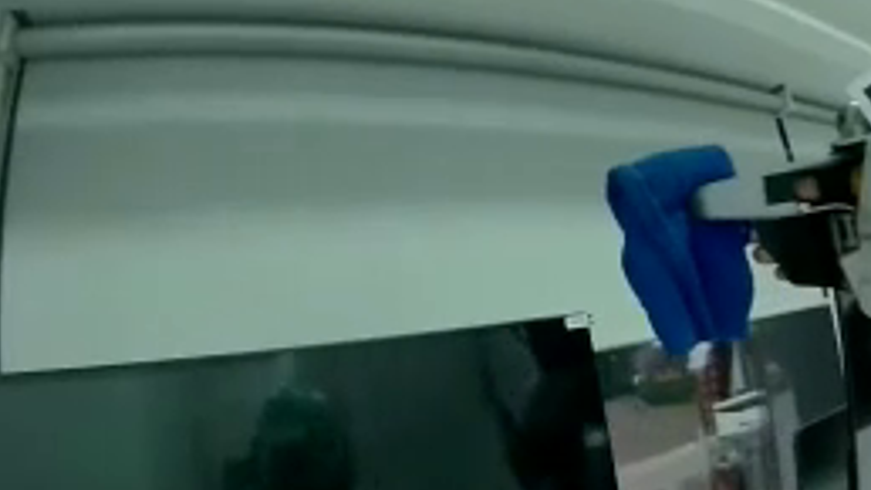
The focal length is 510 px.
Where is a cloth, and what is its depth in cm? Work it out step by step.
Position in the image: (676, 241)
Endpoints: (661, 152), (707, 346)
Apparent size = √((707 - 661)² + (346 - 152)²) = 199 px
Physical size ≈ 14.6 cm
Distance = focal length × physical size / apparent size = 510 × 14.6 / 199 = 37.4 cm
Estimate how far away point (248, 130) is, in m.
0.757
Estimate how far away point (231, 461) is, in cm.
31.7
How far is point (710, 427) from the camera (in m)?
0.977
